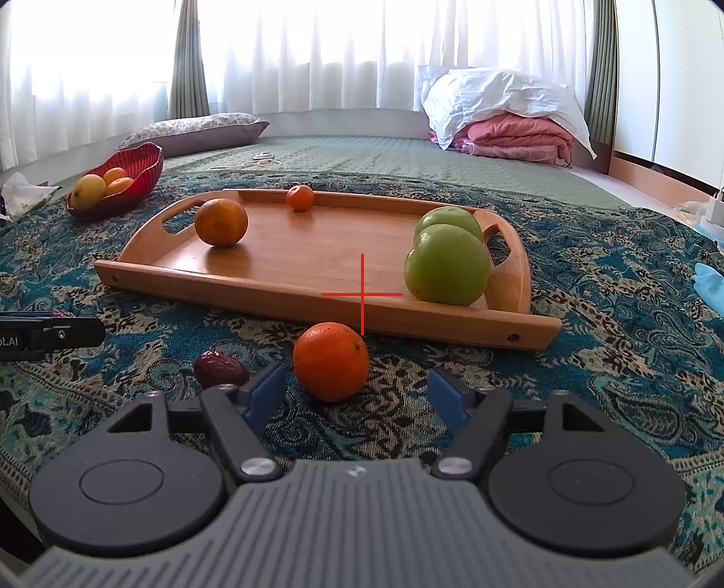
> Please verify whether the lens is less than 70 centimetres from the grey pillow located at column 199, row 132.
no
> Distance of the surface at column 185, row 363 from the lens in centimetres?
18 centimetres
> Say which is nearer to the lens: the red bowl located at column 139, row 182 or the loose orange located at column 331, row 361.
the loose orange
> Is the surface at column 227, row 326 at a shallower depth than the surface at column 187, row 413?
no
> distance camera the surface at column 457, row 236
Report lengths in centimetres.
21 centimetres
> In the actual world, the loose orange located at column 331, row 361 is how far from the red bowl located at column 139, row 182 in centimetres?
51 centimetres
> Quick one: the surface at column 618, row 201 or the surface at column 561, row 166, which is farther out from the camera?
the surface at column 561, row 166
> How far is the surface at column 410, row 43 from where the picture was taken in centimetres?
132 centimetres
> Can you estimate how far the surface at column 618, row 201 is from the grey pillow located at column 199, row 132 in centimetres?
152 centimetres
